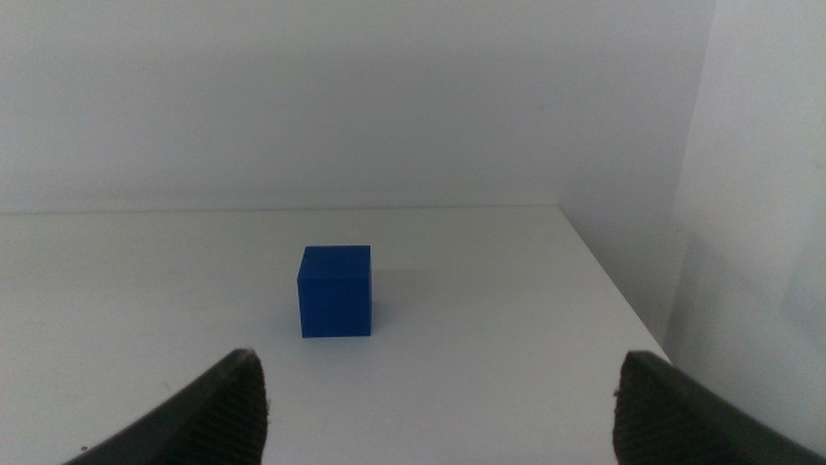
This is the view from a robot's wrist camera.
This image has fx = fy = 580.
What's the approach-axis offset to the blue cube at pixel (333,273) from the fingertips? Approx. 10.7in.
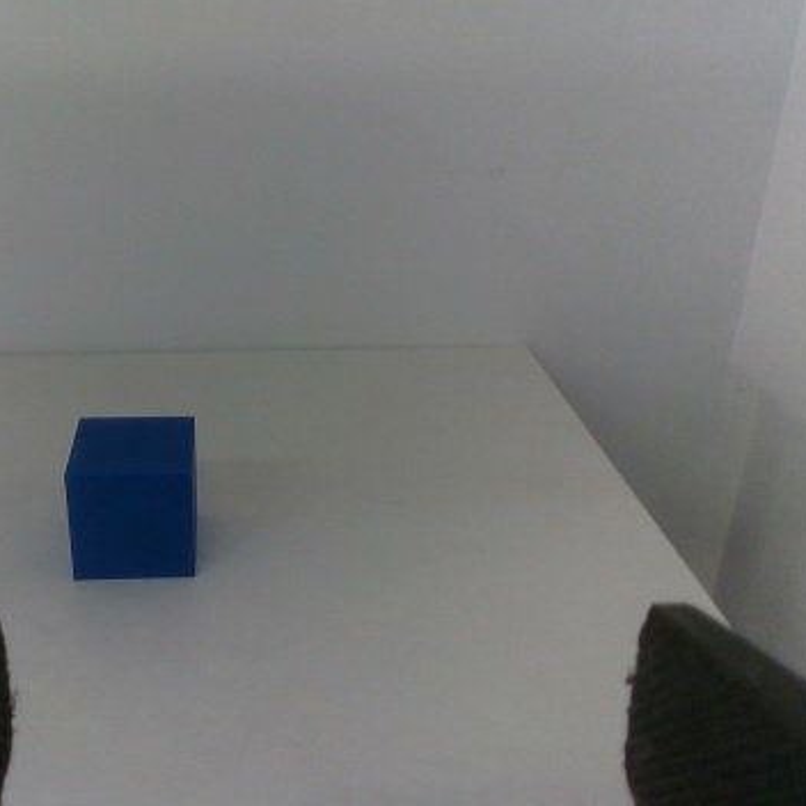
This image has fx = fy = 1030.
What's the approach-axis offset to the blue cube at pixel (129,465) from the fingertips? Approx. 10.8in.
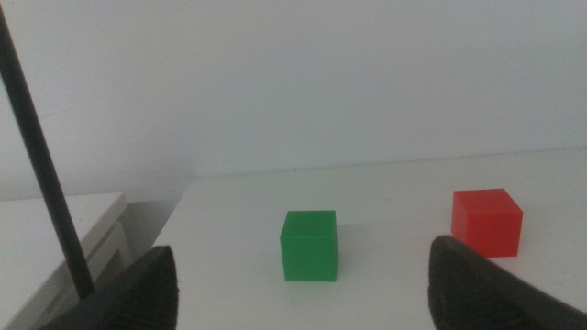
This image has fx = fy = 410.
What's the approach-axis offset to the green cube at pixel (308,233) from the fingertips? Approx. 9.4in.
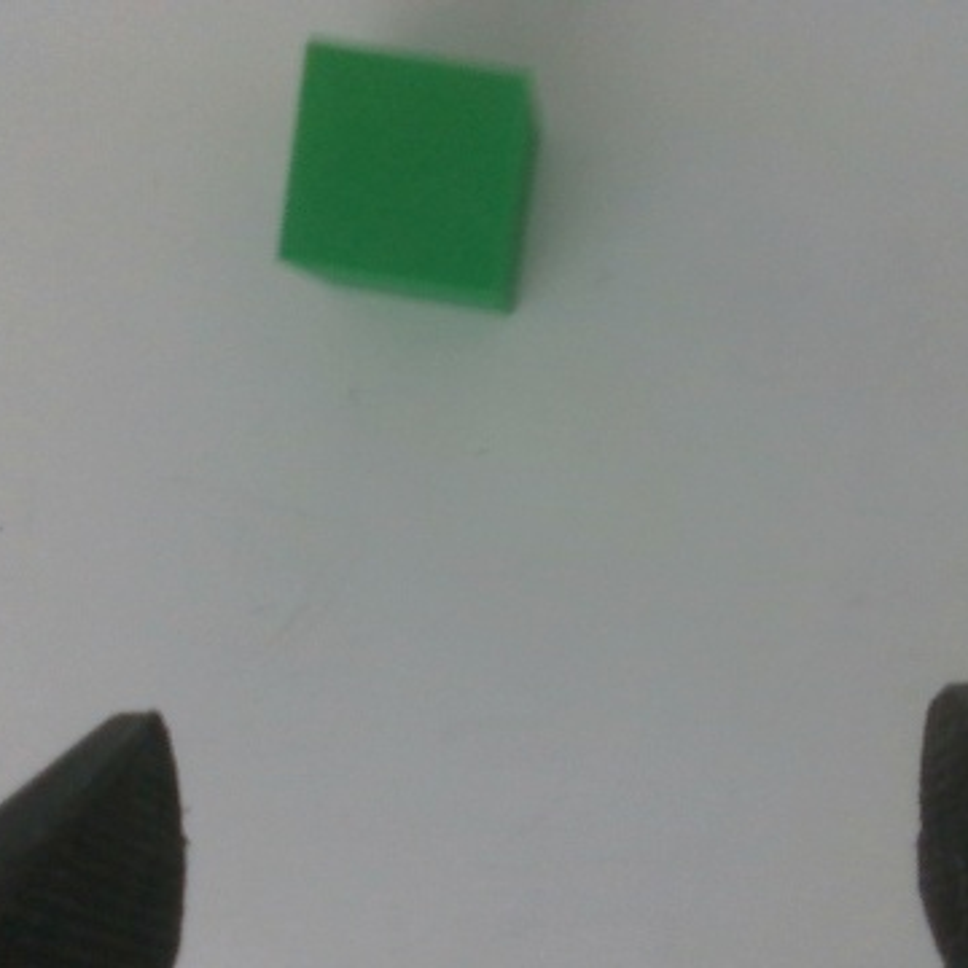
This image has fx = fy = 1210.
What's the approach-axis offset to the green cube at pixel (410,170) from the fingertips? Approx. 6.8in.
